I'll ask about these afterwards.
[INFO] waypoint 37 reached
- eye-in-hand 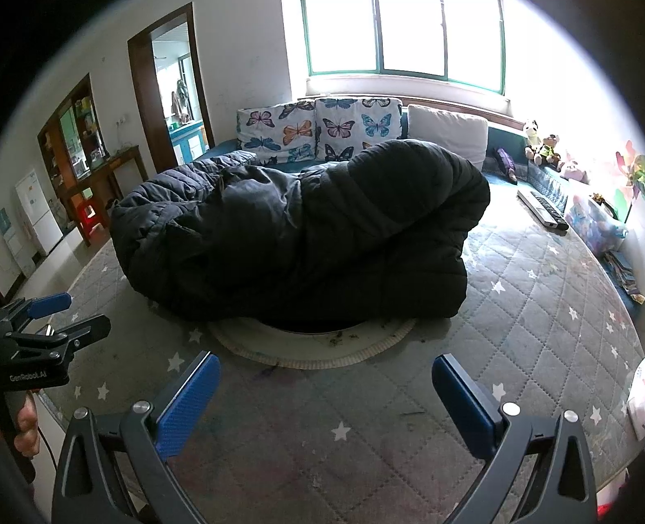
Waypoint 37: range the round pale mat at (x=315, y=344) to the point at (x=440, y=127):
177.3 centimeters.
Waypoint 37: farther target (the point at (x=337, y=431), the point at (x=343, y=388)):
The point at (x=343, y=388).
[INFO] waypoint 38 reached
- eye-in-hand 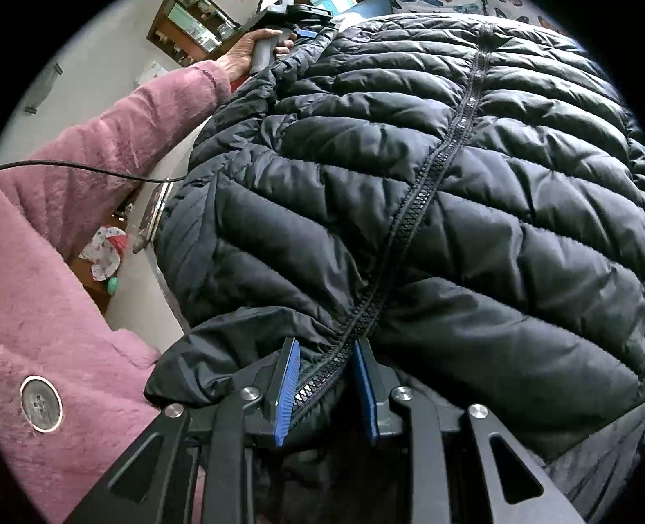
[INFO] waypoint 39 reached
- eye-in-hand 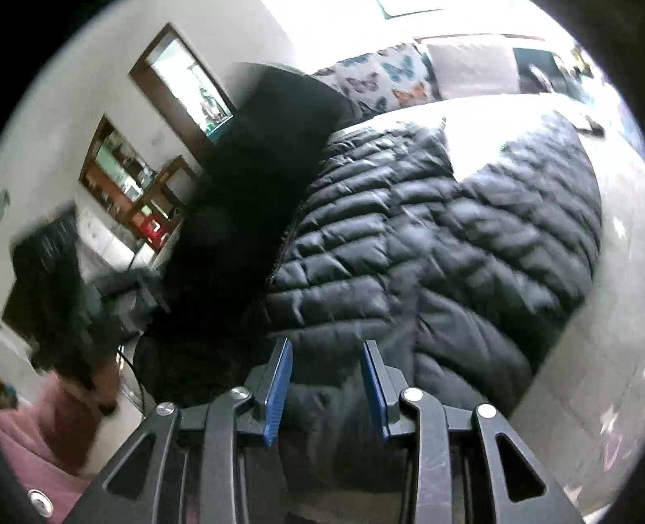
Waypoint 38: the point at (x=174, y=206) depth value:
17.9 centimeters.
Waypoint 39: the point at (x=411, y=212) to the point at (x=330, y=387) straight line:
17.3 centimeters.
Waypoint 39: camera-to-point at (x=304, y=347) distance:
18.4 centimeters.
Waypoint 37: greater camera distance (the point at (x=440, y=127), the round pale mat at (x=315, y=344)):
The point at (x=440, y=127).
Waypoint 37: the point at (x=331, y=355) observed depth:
20.0 centimeters.
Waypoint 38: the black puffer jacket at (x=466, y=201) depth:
10.1 centimeters.
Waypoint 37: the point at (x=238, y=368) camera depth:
19.7 centimeters.
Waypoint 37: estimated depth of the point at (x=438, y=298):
20.0 centimeters.
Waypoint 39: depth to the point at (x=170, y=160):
239.0 centimeters.
